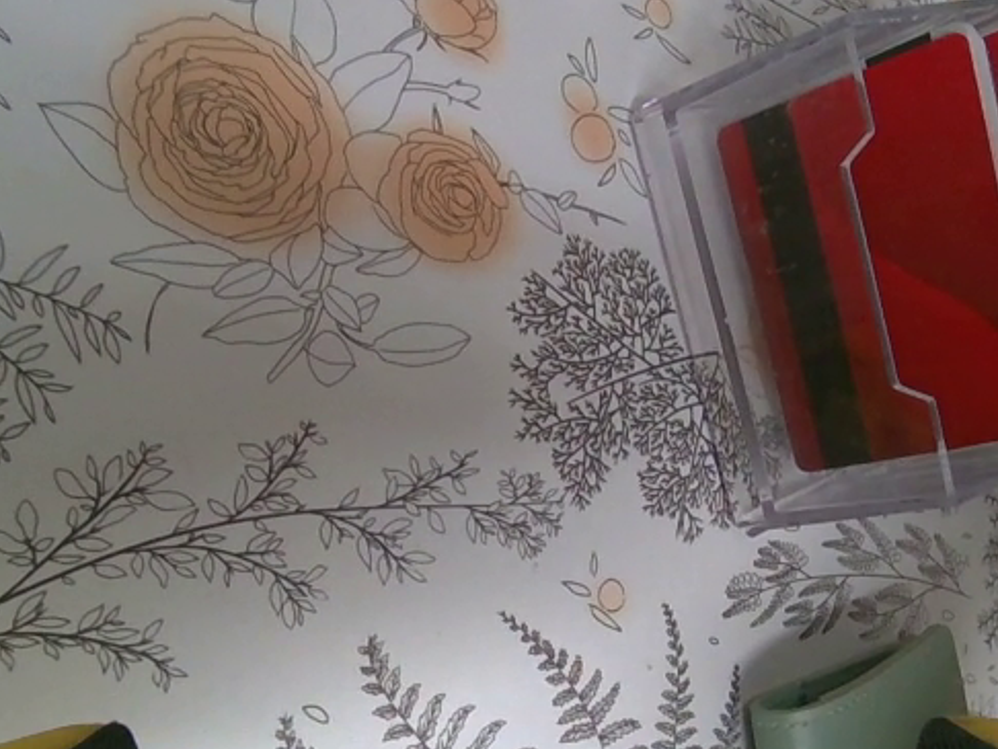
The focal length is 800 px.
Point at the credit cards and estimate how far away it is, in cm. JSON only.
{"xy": [916, 259], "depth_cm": 17.1}
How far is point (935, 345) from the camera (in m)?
0.173
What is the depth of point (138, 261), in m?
0.128
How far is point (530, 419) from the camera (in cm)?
16.6
